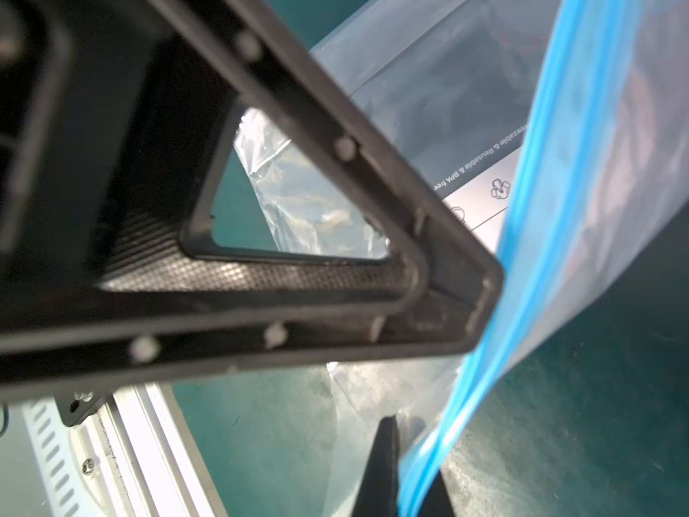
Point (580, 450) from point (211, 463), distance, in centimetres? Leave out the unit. 22.5
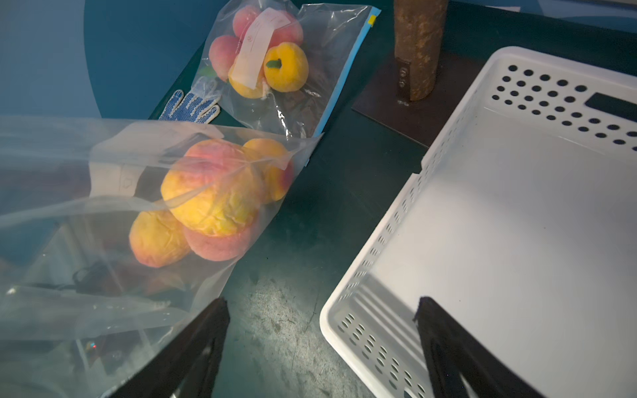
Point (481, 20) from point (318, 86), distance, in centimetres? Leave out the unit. 26.7
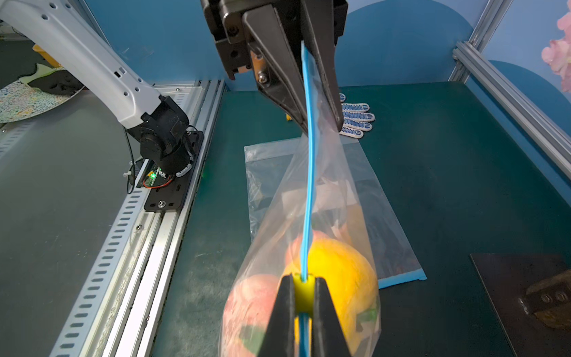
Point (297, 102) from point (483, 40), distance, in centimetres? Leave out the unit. 76.1
